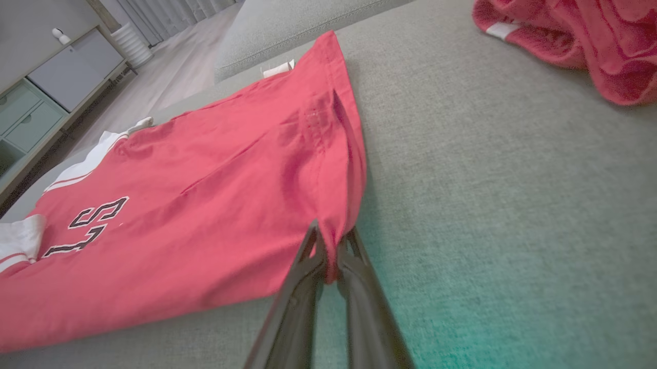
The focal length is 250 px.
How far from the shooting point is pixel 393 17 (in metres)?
0.276

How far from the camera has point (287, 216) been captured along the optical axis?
0.133 m

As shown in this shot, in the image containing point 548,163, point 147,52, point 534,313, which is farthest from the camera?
point 147,52

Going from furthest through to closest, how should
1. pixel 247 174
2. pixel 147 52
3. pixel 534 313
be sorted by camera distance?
pixel 147 52
pixel 247 174
pixel 534 313

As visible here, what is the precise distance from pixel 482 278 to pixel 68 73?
2906 millimetres

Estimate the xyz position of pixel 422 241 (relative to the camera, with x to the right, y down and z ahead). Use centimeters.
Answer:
(4.4, 1.8, 12.0)

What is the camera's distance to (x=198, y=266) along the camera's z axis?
0.137m

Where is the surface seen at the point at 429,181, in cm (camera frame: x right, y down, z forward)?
(5.4, -1.3, 13.4)

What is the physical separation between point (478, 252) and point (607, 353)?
0.174ft

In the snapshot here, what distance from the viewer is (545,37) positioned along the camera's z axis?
159 mm

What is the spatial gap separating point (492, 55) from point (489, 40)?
2.2cm

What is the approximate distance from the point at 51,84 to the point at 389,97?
2.677 m

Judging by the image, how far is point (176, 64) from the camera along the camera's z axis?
7.008 ft

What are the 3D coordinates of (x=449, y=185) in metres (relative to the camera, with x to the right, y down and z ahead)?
(0.062, -0.010, 0.130)

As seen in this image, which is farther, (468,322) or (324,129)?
(324,129)

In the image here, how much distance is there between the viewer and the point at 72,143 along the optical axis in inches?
73.84

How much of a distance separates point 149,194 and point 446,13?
0.311 metres

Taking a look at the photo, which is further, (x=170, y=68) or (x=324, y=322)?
(x=170, y=68)

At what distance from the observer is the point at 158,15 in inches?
120.03

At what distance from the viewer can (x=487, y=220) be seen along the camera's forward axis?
116mm

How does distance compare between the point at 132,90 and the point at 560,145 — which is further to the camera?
the point at 132,90

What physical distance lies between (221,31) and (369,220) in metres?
2.885

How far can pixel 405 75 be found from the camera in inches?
7.48
